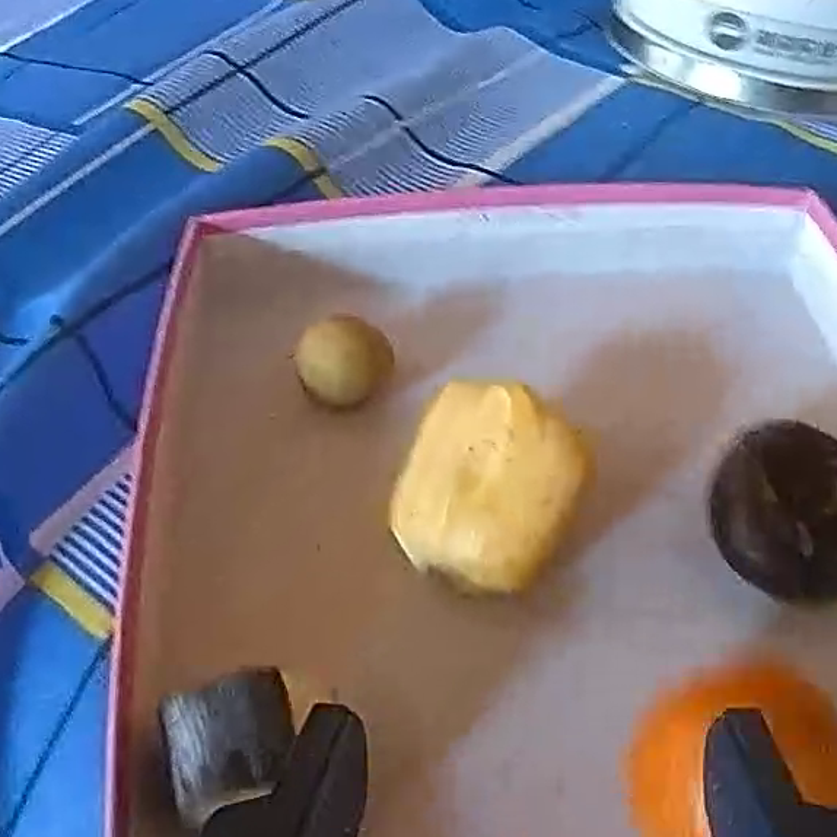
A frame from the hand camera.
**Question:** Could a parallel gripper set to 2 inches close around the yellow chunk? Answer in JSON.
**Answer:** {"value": true}

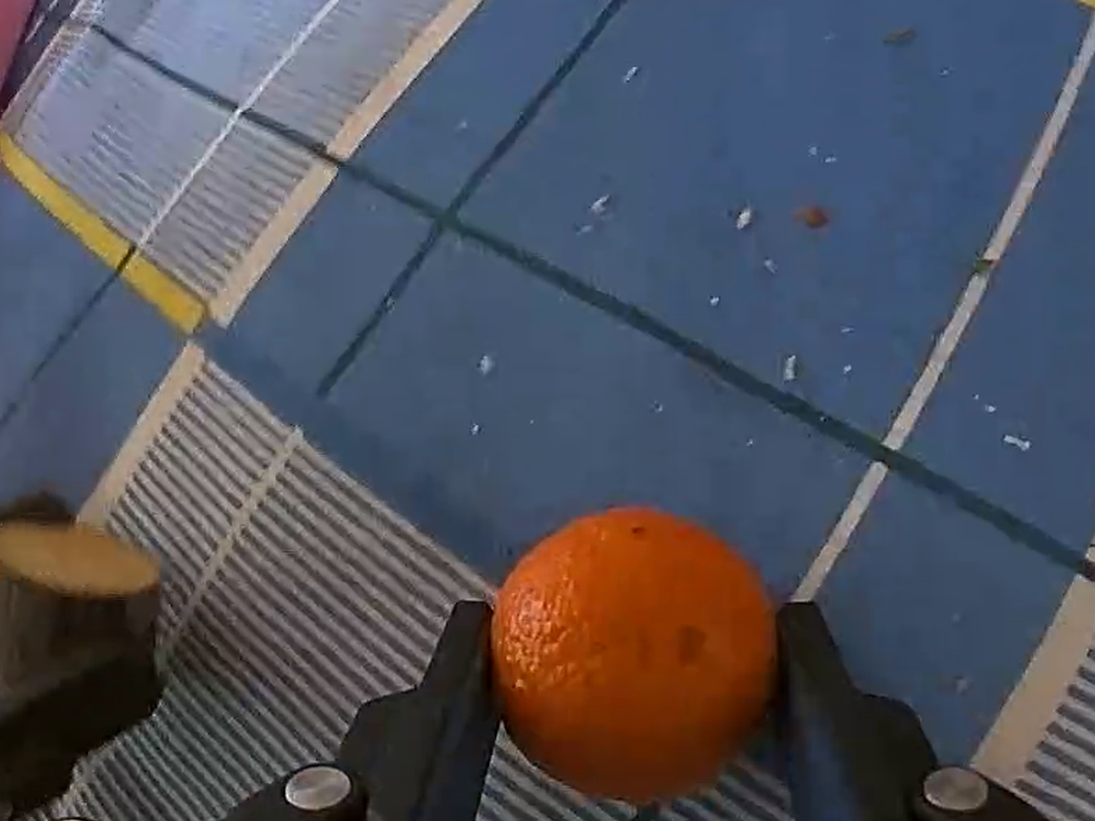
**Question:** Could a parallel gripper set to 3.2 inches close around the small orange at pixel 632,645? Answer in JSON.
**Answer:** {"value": true}

